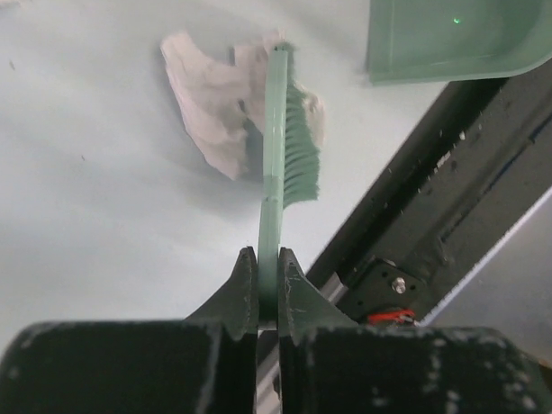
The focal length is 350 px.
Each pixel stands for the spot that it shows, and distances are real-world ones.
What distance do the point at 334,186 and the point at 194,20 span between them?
0.166m

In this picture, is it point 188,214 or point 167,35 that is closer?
point 167,35

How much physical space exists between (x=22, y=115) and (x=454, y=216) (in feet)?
1.202

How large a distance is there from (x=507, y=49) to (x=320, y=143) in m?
0.157

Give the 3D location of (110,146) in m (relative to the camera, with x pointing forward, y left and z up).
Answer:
(0.260, 0.123, 0.045)

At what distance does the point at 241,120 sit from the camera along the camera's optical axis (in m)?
0.266

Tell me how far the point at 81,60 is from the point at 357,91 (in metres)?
0.196

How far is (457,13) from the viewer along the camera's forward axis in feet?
0.841

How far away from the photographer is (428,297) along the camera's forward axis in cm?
37.8

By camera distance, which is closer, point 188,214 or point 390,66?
point 390,66

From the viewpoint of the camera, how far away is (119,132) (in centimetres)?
25.6

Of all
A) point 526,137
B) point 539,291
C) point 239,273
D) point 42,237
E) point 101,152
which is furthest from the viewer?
point 539,291

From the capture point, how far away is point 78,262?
0.980ft

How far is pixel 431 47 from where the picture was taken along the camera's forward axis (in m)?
0.264

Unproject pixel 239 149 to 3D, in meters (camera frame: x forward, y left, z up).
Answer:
(0.275, 0.029, 0.045)

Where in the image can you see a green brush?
(288,141)

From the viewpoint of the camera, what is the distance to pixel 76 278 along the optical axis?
0.305 meters

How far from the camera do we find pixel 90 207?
27.9 cm

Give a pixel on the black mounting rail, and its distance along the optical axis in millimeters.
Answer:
(452, 195), 325 millimeters
